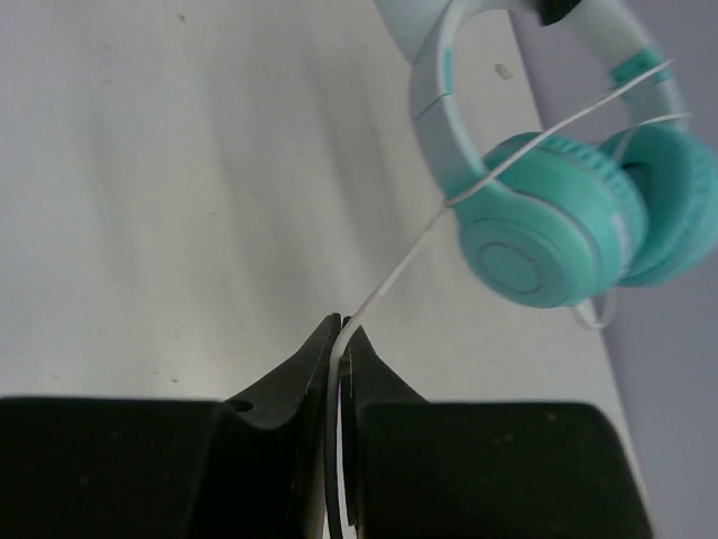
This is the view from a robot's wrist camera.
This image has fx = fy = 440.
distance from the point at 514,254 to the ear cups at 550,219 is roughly 1.1 inches
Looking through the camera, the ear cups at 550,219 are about 8.1 inches away.
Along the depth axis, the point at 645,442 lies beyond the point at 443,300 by 3.3 inches.
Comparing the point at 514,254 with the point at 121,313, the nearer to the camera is the point at 514,254.
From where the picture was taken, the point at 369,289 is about 18.1 inches away.
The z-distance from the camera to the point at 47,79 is 14.0 inches.
